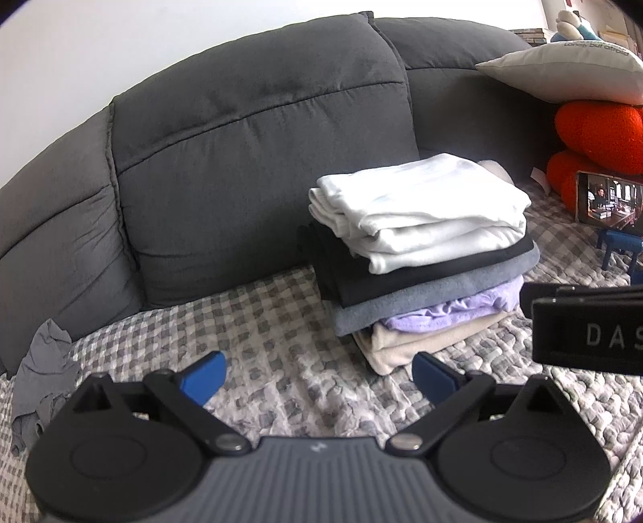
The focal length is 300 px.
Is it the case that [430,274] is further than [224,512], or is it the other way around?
[430,274]

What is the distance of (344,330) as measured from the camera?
27.6 centimetres

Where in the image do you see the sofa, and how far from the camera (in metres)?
(257, 161), 0.433 metres

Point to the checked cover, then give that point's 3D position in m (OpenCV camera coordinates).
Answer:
(281,322), at (-0.048, 0.052, 0.397)

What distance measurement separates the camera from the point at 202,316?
0.440m

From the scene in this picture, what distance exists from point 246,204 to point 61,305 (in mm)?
427

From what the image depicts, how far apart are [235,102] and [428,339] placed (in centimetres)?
46.8

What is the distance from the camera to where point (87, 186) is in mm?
436

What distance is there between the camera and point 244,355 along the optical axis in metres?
0.365

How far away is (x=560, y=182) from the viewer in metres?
0.422

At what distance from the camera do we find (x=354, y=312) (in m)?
0.267

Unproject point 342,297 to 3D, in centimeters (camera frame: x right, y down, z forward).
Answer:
(2.1, 1.2, 25.4)

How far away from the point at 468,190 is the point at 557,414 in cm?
23.6

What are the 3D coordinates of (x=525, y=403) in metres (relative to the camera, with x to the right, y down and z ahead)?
(0.057, 0.033, 0.064)

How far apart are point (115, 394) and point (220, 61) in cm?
57.7

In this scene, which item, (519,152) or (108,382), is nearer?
(108,382)

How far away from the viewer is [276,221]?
44.3cm

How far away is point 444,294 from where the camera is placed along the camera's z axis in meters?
0.272

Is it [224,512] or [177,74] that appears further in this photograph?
[177,74]
